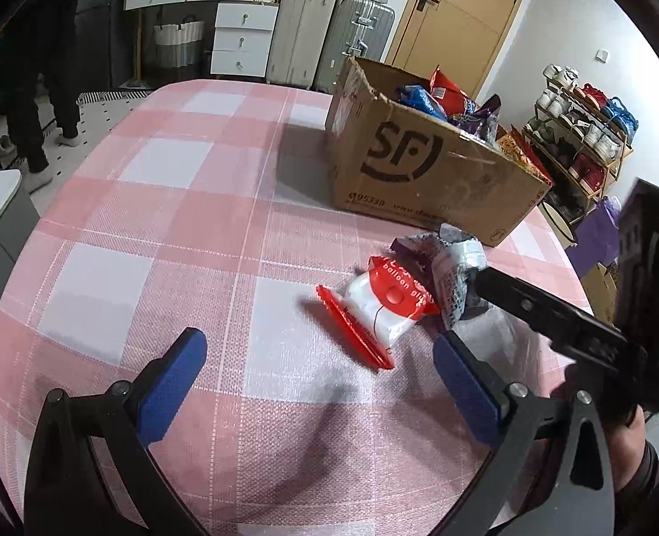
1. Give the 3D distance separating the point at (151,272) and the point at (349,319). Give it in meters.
approximately 0.144m
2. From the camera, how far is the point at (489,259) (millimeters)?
approximately 289mm
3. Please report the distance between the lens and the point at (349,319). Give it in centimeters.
approximately 17.8cm
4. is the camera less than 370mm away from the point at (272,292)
yes
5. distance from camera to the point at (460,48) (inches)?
approximately 71.0in
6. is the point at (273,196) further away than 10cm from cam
yes
